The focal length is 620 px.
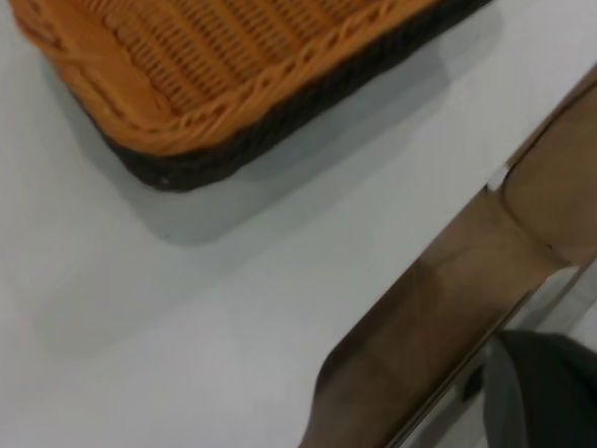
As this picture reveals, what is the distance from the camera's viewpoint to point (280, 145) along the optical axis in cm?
45.4

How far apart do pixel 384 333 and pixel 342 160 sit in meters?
0.793

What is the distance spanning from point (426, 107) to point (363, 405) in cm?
79.7

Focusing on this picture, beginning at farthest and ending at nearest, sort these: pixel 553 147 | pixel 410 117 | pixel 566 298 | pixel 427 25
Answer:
pixel 553 147 > pixel 566 298 > pixel 410 117 > pixel 427 25

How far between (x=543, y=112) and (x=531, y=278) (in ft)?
2.850

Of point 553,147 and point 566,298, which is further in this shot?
point 553,147

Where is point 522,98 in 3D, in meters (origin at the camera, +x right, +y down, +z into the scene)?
(0.169, -0.095, 0.476)

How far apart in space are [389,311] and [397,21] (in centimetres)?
94.1

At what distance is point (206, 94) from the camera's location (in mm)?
397

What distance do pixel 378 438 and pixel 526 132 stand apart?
806 millimetres

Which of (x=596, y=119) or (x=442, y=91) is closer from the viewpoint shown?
(x=442, y=91)

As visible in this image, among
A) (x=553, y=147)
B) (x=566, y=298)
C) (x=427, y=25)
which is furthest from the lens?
(x=553, y=147)

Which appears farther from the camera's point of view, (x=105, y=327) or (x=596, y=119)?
(x=596, y=119)

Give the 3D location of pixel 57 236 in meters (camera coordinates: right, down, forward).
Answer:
(-0.163, 0.009, 0.425)

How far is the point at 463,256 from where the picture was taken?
1272 millimetres

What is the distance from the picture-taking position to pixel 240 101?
0.991 ft

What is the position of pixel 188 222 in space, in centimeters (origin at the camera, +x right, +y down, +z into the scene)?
(-7.7, -0.1, 43.4)

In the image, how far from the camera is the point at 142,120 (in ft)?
0.978

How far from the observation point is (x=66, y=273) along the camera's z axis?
1.372ft

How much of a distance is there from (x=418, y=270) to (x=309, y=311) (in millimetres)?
860

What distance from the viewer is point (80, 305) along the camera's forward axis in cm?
41.2

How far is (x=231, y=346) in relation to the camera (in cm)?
41.0

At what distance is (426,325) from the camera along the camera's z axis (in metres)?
1.206
